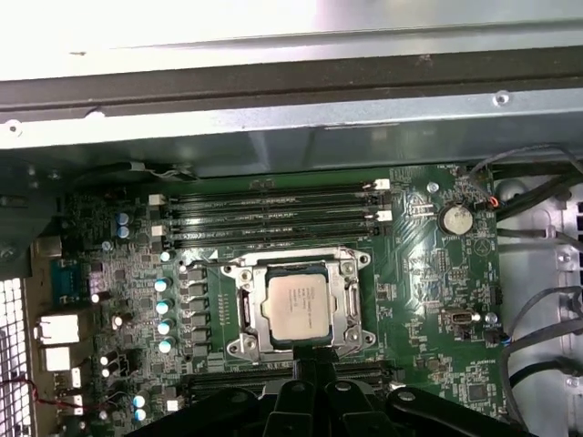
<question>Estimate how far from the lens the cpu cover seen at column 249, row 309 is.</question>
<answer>approx. 9.6 inches</answer>
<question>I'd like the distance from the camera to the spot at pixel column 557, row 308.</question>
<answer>approx. 10.5 inches</answer>
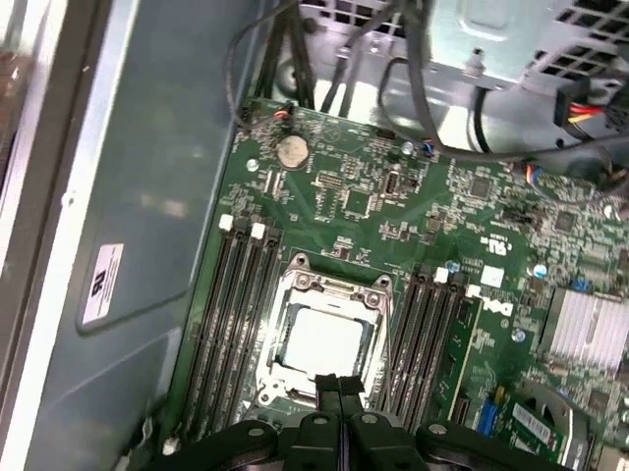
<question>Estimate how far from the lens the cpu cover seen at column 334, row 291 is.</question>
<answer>approx. 9.8 inches</answer>
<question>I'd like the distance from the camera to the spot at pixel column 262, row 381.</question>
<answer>approx. 10.0 inches</answer>
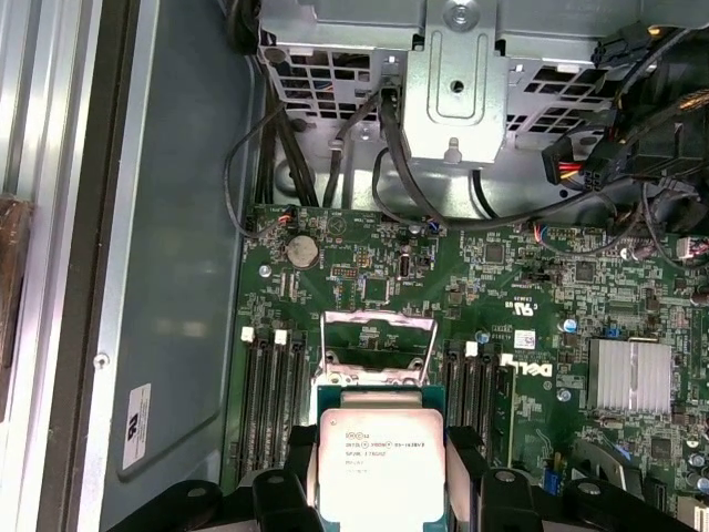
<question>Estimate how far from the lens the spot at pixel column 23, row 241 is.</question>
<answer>approx. 12.2 inches</answer>
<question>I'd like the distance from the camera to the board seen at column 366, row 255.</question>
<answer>approx. 11.2 inches</answer>
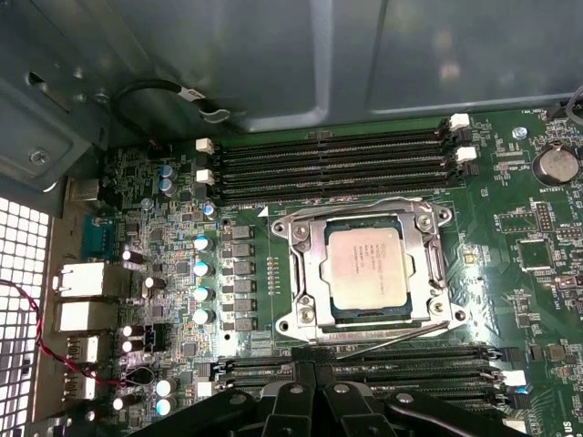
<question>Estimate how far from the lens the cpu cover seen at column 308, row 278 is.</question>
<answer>approx. 7.8 inches</answer>
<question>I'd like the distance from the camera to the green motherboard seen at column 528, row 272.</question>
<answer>approx. 7.6 inches</answer>
